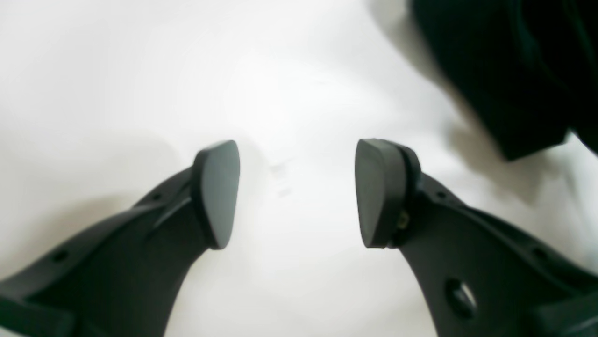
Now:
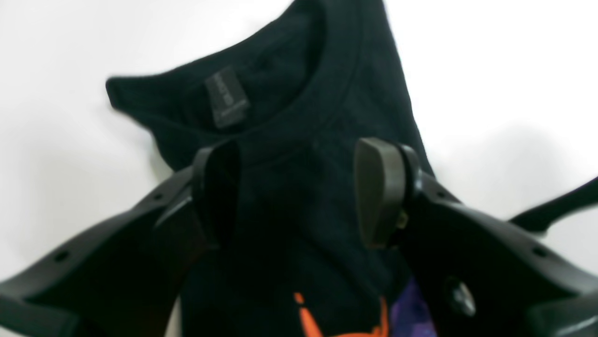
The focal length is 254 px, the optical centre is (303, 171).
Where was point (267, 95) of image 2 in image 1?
out of view
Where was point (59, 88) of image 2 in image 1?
out of view
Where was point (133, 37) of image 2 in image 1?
out of view
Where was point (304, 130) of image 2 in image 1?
out of view
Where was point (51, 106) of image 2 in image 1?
out of view
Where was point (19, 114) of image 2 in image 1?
out of view
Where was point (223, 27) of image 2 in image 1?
out of view
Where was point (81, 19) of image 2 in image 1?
out of view
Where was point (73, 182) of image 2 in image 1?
out of view
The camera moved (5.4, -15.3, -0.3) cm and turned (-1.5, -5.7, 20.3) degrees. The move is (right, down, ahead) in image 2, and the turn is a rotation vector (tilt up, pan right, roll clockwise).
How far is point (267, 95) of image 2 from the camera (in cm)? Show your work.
Match in image 1: out of view, so can't triangulate
Depth by eye ≈ 18.6 cm
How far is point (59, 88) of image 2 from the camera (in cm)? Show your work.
Match in image 1: out of view, so can't triangulate
Depth by eye ≈ 22.6 cm
